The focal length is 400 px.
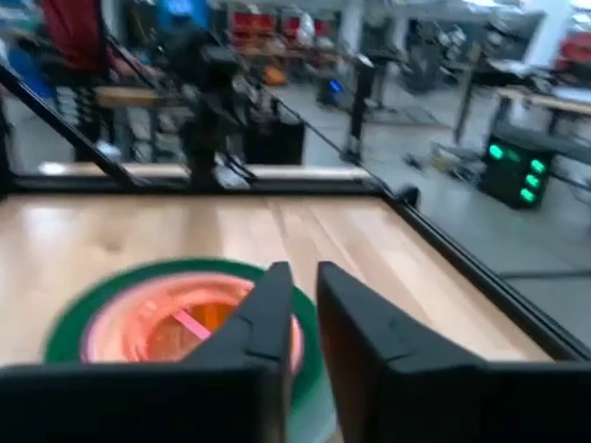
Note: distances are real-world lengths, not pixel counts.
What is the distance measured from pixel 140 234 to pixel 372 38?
477.5 cm

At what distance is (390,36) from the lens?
470.5 cm

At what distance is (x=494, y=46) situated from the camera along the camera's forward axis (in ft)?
14.17

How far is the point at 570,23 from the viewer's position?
4016 mm

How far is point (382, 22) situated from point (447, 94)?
117.2 cm

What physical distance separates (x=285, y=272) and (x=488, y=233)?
3495 millimetres

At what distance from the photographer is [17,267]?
1.531ft

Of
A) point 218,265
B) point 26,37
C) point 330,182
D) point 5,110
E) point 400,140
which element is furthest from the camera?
point 400,140

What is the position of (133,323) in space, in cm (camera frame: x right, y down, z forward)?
(-15.1, 9.5, 36.1)

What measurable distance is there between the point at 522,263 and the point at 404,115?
272.9 cm

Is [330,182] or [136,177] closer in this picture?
[136,177]

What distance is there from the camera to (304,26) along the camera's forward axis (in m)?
4.65

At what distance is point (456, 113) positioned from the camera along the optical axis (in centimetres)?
497.1

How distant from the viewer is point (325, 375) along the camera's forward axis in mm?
323

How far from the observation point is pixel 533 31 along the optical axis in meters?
4.22

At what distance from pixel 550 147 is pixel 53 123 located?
3.98 m

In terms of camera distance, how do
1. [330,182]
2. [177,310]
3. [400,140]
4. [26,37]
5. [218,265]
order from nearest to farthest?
[177,310] → [218,265] → [330,182] → [26,37] → [400,140]

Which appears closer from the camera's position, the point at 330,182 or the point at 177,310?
the point at 177,310

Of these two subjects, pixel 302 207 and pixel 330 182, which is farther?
pixel 330 182

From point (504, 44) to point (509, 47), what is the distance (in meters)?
0.06

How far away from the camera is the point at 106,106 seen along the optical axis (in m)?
1.74

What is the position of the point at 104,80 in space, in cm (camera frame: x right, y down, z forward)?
(-86.2, -63.5, 173.7)

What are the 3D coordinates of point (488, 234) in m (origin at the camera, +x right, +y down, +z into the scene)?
(1.500, 0.102, 3.251)
